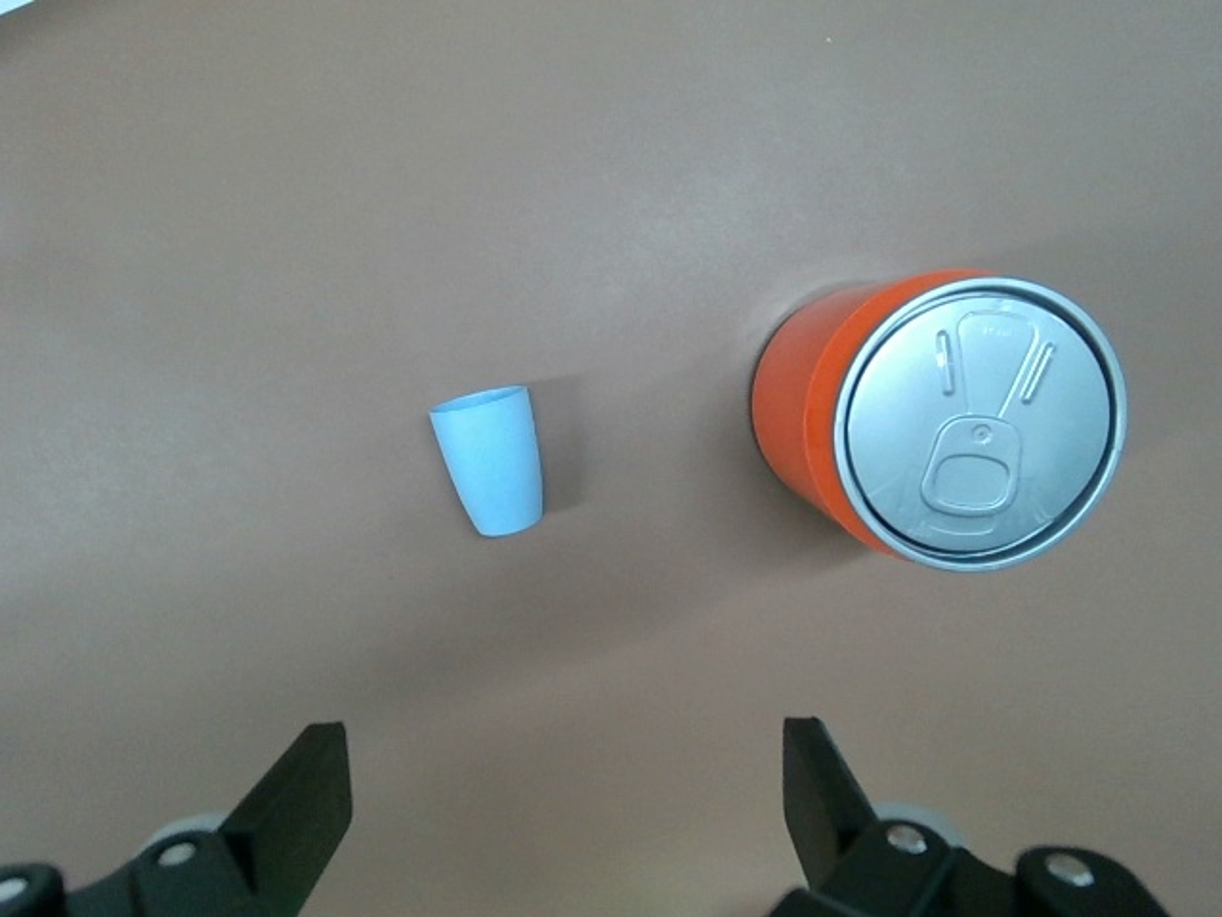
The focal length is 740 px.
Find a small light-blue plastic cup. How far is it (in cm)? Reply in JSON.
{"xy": [485, 428], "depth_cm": 54.1}
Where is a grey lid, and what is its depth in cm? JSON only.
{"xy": [982, 400], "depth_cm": 40.7}
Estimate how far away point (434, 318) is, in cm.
59.4
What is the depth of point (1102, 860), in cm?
10.0
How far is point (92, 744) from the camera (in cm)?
65.8
